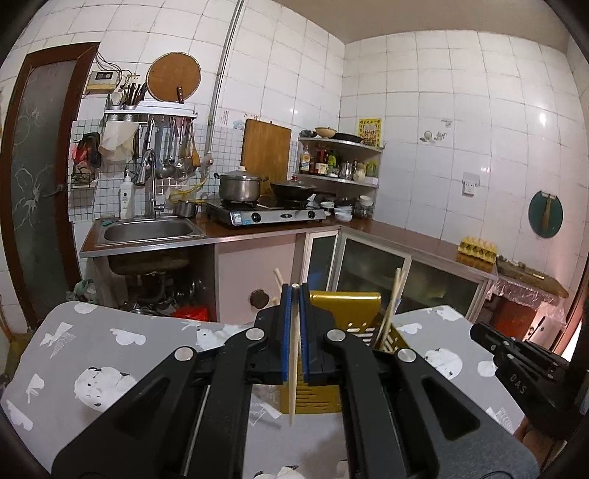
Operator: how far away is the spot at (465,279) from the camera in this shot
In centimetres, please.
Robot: 95.6 centimetres or so.
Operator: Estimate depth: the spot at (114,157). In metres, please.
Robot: It's roughly 0.869 metres from the lens.
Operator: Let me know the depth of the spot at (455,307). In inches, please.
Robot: About 40.7 inches from the camera.
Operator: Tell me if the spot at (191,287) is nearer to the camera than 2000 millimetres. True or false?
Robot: true
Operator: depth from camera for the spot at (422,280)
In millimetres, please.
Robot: 1197 millimetres.
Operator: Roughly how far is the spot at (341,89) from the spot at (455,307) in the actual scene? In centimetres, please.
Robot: I get 225.8 centimetres.
